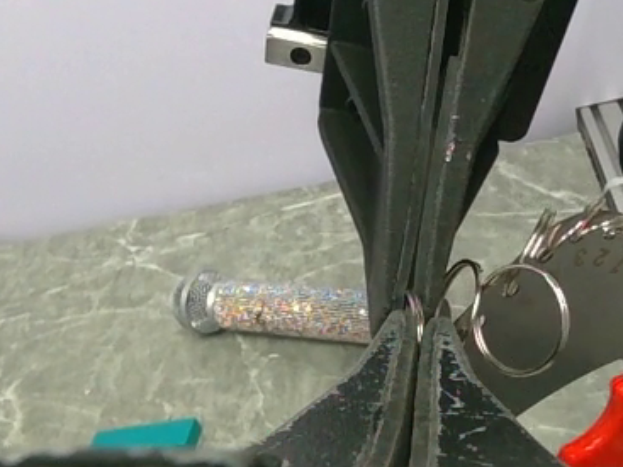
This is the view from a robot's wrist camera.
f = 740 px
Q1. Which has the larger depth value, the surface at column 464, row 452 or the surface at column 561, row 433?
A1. the surface at column 561, row 433

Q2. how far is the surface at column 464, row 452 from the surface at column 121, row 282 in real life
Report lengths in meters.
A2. approx. 0.694 meters

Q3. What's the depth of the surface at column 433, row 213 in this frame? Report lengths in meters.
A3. approx. 0.150 meters

